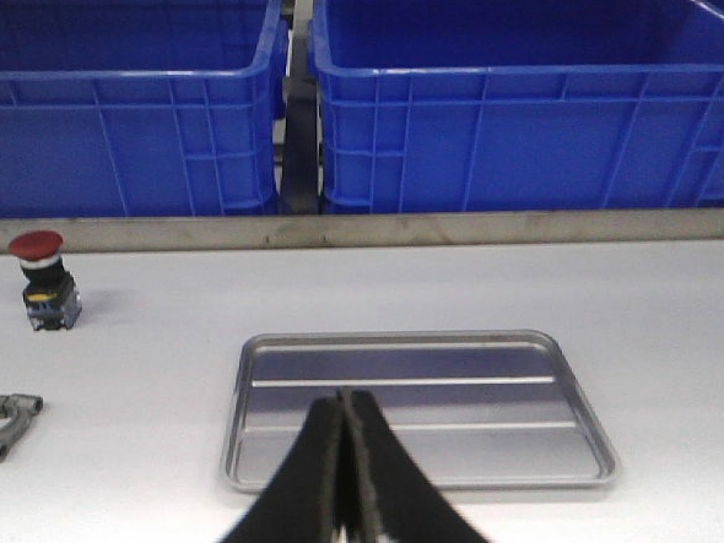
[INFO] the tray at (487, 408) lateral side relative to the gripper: right
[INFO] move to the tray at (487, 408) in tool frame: 3.9 inches to the right, then 6.1 inches down, then 9.8 inches forward
